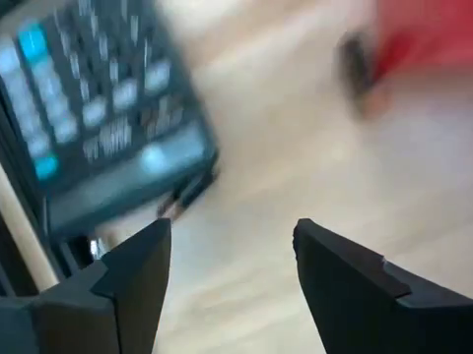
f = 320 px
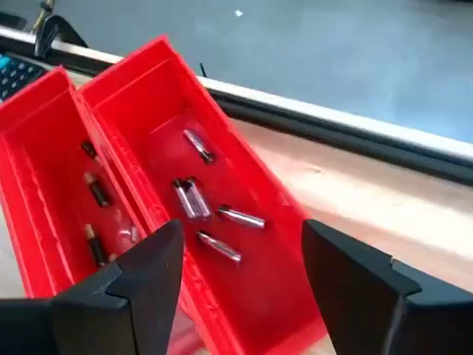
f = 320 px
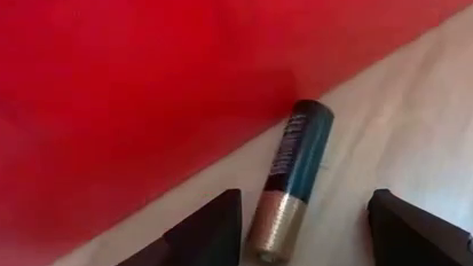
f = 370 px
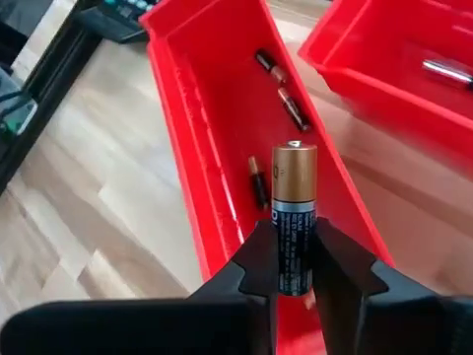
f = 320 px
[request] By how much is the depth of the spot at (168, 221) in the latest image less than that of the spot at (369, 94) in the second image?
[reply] 0.994 m
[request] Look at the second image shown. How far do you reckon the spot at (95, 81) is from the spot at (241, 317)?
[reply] 0.262 m
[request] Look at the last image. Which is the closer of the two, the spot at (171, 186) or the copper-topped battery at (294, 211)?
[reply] The copper-topped battery at (294, 211)
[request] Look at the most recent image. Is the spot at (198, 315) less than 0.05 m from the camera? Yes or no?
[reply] Yes
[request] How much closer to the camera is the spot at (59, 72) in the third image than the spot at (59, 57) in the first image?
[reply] 0.112 m
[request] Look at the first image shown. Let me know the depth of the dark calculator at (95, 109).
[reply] 0.173 m
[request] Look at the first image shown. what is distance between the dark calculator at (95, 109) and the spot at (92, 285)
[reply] 0.139 m
